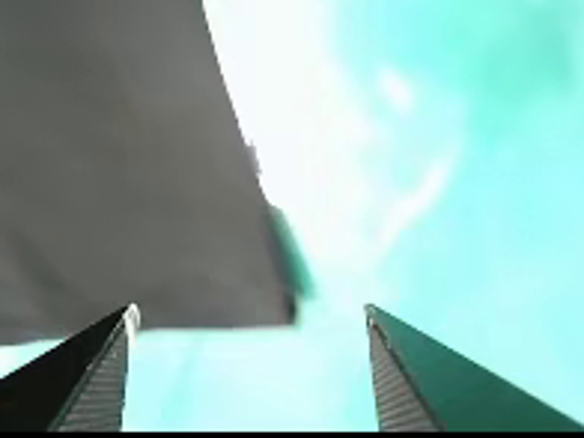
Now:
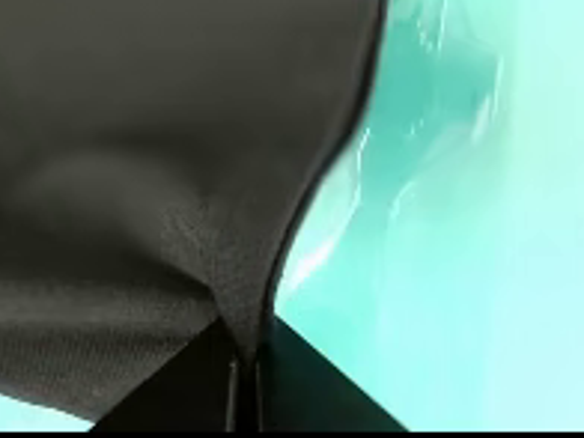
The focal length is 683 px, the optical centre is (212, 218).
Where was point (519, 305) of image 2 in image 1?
[543, 216]
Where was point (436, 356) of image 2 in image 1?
[469, 295]
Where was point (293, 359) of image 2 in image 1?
on the gripper
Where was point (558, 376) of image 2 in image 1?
out of view
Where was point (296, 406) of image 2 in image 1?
on the gripper
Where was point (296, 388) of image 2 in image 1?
on the gripper
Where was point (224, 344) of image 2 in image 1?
on the gripper
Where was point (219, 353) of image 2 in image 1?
on the gripper
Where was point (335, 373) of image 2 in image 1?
on the gripper
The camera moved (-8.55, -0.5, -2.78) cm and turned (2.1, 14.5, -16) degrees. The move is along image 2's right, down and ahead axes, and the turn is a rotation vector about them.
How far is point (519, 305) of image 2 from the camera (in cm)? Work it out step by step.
Match in image 1: (543, 216)
Lens distortion: small
Corrected for the turn = (543, 216) rotated by (-2.1, -14.5, 16) degrees = (337, 301)
Parallax in x = 337 - 519 = -182 px
Pixels from centre = 337 - 212 = 125 px
Depth = (focal length · move right - pixels from centre · move ahead) / parallax = (683 · (-8.55) - 125 · (-2.78)) / (-182) = (-5839.65 - (-347.5)) / (-182) = -5492.15 / (-182) = 30.2 cm
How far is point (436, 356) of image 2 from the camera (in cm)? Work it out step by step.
Match in image 1: (469, 295)
Lens distortion: small
Corrected for the turn = (469, 295) rotated by (-2.1, -14.5, 16) degrees = (256, 357)
Parallax in x = 256 - 436 = -180 px
Pixels from centre = 256 - 212 = 44 px
Depth = (focal length · move right - pixels from centre · move ahead) / parallax = (683 · (-8.55) - 44 · (-2.78)) / (-180) = (-5839.65 - (-122.32)) / (-180) = -5717.33 / (-180) = 31.8 cm
